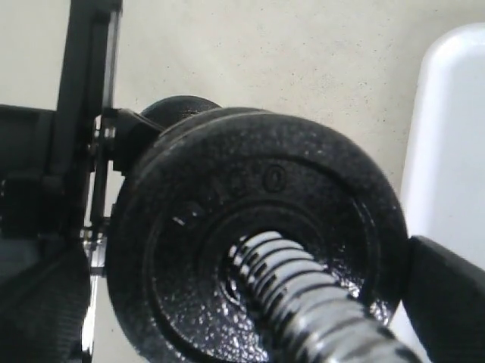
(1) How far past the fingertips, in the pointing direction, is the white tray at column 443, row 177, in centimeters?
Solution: 14 cm
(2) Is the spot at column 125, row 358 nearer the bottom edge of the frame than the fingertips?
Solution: yes
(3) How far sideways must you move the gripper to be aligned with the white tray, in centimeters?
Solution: 14 cm to the right
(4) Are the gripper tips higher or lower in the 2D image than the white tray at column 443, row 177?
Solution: lower
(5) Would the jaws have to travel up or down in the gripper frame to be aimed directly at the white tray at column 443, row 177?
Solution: down
